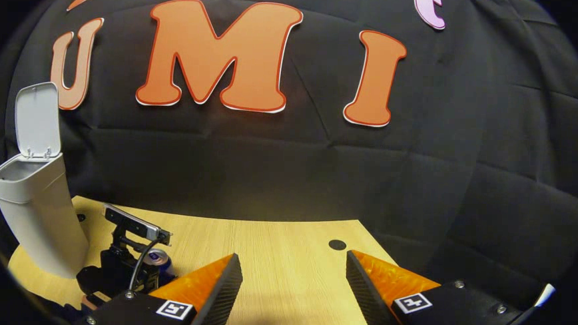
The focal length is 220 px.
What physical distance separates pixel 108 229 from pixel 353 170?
2.712 ft

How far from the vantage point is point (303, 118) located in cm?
53.5

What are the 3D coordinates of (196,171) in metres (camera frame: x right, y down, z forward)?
(-0.251, 0.028, 0.542)

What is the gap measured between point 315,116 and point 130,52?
52.8 cm

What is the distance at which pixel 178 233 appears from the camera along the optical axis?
1.817 feet

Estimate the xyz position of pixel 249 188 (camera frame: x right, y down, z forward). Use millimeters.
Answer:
(-113, 86, 601)

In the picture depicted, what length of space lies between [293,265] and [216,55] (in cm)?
62.9

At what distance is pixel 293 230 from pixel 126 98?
0.675 metres

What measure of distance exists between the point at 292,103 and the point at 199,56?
261 millimetres

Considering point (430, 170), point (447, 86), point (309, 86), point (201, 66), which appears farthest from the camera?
point (430, 170)

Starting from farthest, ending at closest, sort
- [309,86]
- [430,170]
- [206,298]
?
1. [430,170]
2. [309,86]
3. [206,298]

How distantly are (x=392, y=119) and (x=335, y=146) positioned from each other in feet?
0.708

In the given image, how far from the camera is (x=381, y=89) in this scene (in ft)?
1.780

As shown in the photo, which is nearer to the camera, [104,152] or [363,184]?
[104,152]

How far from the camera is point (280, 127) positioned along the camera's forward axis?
1.747 feet

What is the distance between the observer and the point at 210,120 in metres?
0.487

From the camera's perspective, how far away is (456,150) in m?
0.721

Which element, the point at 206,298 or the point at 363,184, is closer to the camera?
the point at 206,298

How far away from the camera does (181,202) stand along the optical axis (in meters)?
0.584

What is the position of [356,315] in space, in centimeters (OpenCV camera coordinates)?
(16.1, 40.4, 36.0)

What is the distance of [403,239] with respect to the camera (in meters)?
0.845

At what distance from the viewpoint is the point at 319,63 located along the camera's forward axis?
0.476m

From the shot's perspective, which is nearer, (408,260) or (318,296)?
(318,296)
